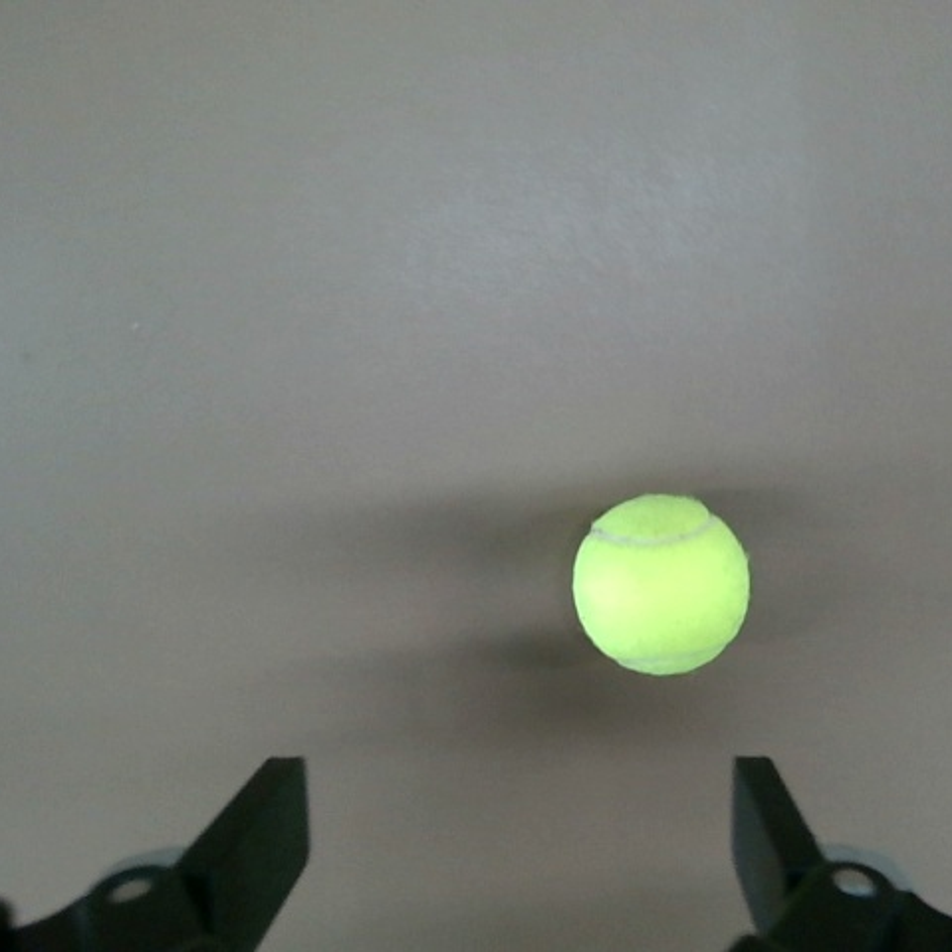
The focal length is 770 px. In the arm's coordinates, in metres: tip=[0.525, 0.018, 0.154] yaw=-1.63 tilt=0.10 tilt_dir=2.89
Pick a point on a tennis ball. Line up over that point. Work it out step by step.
Tennis ball: at (663, 566)
Spot straight below the gripper: (551, 564)
Gap right in the image ≈ 0.041 m
Gap up in the image ≈ 0.013 m
Image right, in the arm's axes = (cos(yaw), sin(yaw)) = (cos(-1.63), sin(-1.63)) = (-0.059, -0.998)
Image up, in the arm's axes = (-sin(yaw), cos(yaw)) = (0.998, -0.059)
Move = gap right * image right + gap up * image up = 0.041 * (-0.059, -0.998) + 0.013 * (0.998, -0.059) = (0.011, -0.042) m
Goal = tip + move = (0.525, 0.018) + (0.011, -0.042) = (0.536, -0.024) m
Distance to move = sqrt(0.011^2 + (-0.042)^2) = 0.043 m
Lined up already (within 0.02 m)? 0.043 >= 0.02, so no
